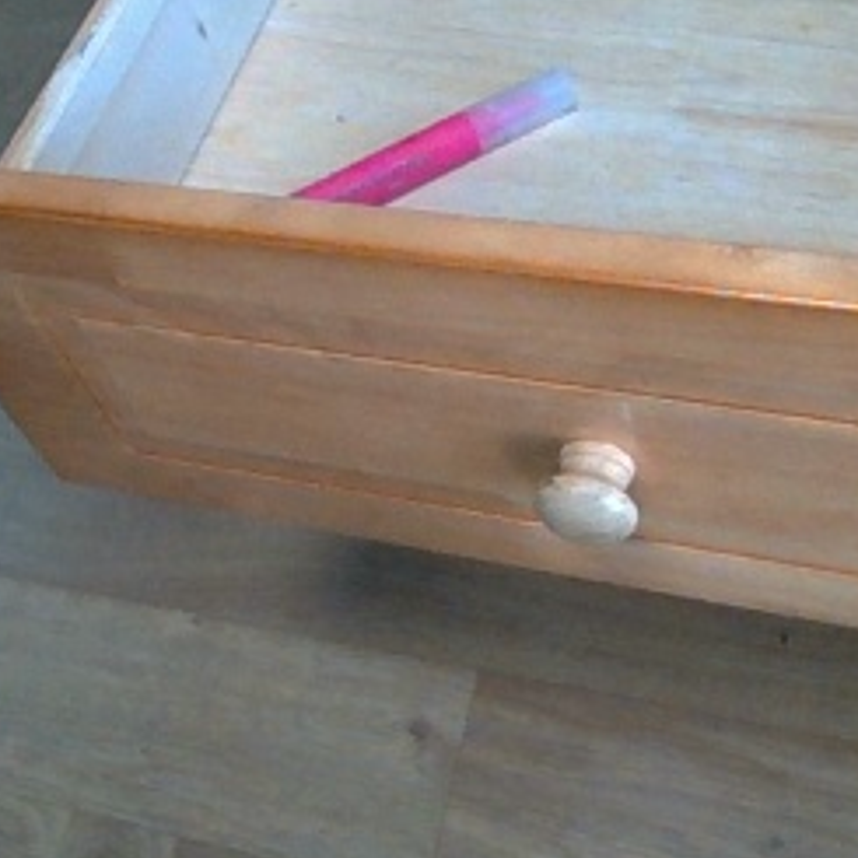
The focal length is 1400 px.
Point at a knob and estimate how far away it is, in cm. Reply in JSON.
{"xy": [583, 506], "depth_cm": 32.6}
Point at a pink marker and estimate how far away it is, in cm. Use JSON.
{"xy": [411, 162], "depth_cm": 44.8}
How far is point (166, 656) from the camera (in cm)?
70.8
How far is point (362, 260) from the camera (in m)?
0.30
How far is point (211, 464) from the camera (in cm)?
41.1
